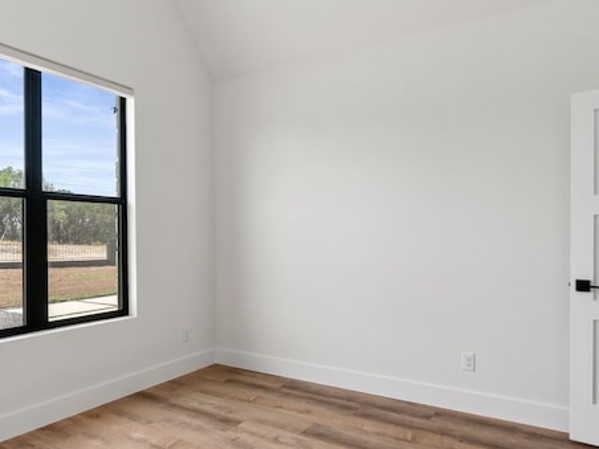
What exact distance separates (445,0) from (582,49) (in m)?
0.91

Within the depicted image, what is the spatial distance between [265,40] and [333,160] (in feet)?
3.92

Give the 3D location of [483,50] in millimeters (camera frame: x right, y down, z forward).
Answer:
(1251, -1188, 3302)

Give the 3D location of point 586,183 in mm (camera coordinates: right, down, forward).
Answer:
(1676, -236, 2832)

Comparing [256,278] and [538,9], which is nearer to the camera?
[538,9]

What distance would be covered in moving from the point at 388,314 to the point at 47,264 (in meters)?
2.52

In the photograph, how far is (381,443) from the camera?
2.72 m

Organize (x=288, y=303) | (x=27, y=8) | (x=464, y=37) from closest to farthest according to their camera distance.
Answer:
(x=27, y=8) < (x=464, y=37) < (x=288, y=303)

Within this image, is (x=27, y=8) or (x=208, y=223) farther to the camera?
(x=208, y=223)

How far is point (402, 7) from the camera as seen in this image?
134 inches

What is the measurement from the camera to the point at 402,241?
139 inches

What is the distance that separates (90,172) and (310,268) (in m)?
1.92

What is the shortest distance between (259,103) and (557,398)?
10.6 ft

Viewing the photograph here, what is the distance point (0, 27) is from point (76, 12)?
1.93 feet

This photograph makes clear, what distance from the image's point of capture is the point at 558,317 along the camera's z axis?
9.91ft

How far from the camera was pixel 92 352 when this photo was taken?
317 cm

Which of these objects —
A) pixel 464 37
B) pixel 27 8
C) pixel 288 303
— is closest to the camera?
pixel 27 8

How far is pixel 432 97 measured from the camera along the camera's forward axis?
347 cm

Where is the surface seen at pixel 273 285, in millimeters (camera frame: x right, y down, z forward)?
(-240, 553, 4099)

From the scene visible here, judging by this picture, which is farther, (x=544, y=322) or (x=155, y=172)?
(x=155, y=172)

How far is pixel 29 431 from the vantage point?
271cm

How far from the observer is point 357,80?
12.4 feet

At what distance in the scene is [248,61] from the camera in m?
4.17
